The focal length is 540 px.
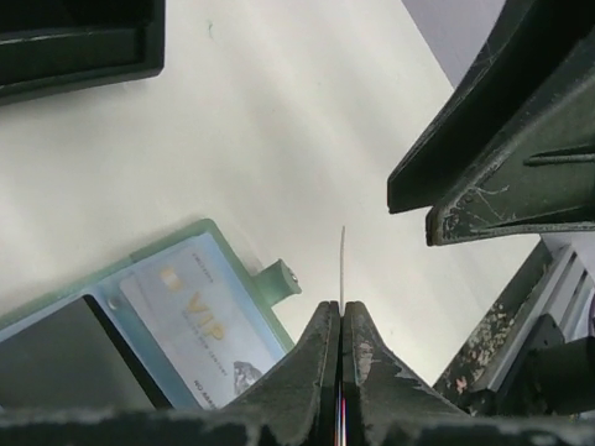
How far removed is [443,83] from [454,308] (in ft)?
1.047

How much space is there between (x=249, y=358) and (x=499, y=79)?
0.603 feet

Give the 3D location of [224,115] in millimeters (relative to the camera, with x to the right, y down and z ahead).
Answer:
(-47, -71, 364)

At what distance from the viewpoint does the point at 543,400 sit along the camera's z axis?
0.444m

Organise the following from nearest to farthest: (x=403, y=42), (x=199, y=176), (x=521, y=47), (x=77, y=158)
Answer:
1. (x=521, y=47)
2. (x=77, y=158)
3. (x=199, y=176)
4. (x=403, y=42)

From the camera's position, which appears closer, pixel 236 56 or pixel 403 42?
pixel 236 56

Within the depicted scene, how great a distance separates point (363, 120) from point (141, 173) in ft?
0.785

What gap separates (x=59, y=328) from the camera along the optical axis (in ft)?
0.745

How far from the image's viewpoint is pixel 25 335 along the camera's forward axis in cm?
21.8

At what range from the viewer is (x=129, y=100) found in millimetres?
318

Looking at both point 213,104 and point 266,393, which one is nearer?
point 266,393

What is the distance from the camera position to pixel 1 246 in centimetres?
23.7

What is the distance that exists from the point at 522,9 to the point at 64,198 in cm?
21.5

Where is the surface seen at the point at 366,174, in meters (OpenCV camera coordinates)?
(0.059, -0.040, 0.446)

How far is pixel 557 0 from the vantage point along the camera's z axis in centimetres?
17.0

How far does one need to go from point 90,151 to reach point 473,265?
36.0 centimetres

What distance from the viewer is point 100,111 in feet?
0.989

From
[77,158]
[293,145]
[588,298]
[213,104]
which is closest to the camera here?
[77,158]

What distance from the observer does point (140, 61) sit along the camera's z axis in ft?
0.954

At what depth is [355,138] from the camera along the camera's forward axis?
45.9 centimetres

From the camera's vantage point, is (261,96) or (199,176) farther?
(261,96)

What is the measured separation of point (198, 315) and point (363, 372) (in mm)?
190

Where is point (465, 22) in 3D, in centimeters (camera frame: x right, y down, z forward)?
(22.6, -26.8, 70.6)
